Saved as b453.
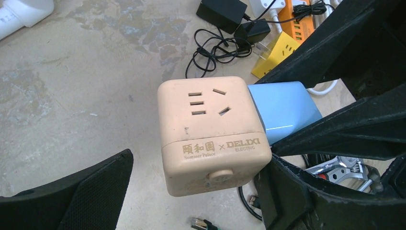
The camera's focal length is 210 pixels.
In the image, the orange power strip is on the right.
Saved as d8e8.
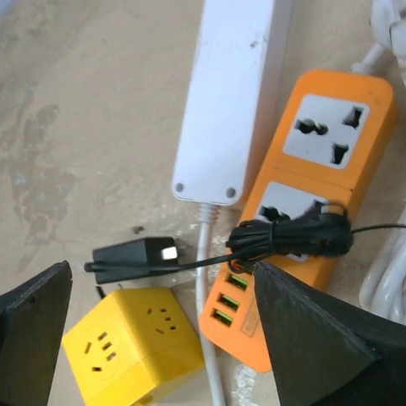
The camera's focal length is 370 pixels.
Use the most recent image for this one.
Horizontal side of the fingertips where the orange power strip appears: right
